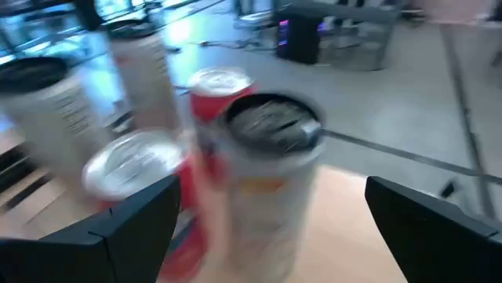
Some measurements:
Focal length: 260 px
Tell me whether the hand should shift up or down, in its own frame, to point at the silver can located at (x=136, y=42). Up.
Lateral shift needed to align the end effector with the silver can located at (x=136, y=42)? 4.5 inches left.
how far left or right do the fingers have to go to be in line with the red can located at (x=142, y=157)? 3.2 inches left.
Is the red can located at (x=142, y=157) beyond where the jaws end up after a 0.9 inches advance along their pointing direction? Yes.
